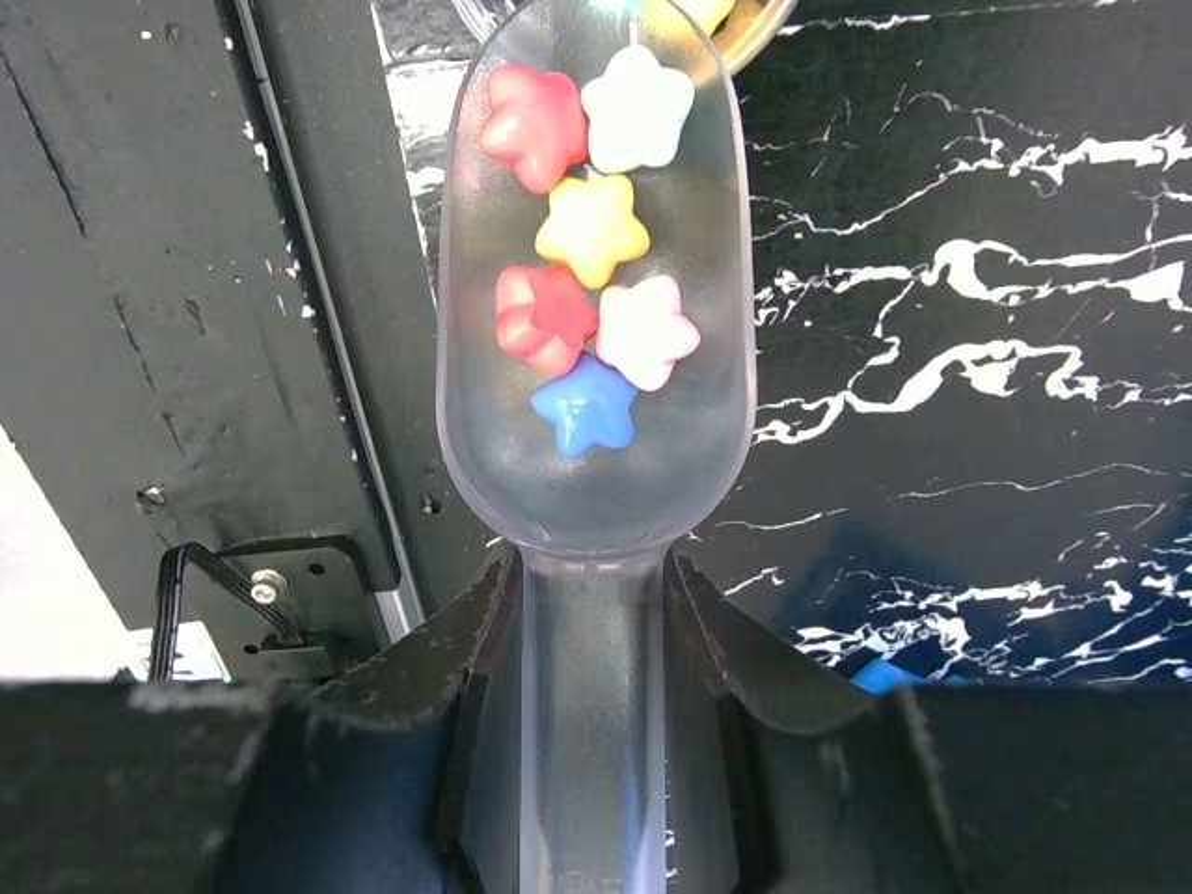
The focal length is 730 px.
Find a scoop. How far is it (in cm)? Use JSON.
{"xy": [593, 520], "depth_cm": 13.1}
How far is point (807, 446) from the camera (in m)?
0.28
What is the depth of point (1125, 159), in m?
0.23
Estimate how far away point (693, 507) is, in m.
0.13
